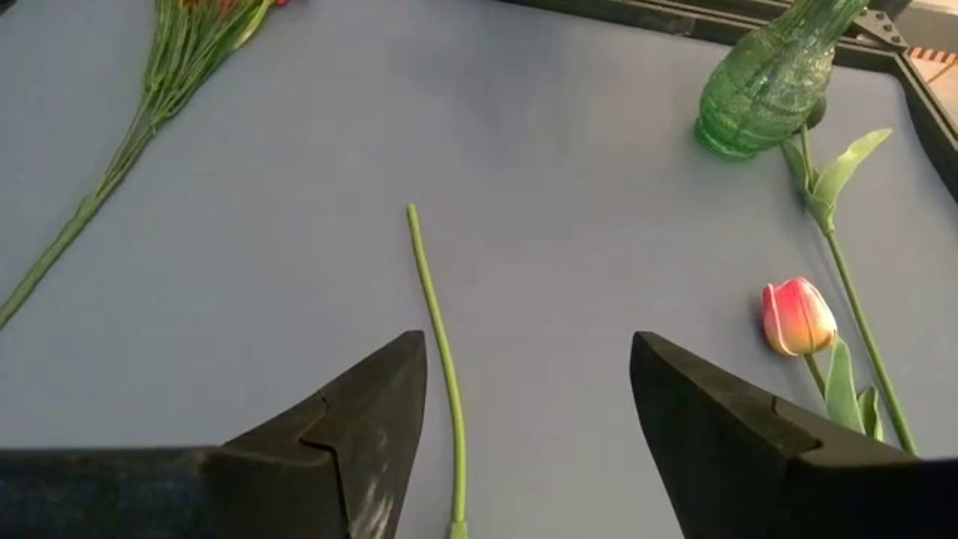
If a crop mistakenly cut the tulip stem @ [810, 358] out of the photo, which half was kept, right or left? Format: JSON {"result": "left"}
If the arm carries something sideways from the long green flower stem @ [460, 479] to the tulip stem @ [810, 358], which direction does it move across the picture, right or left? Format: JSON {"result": "right"}
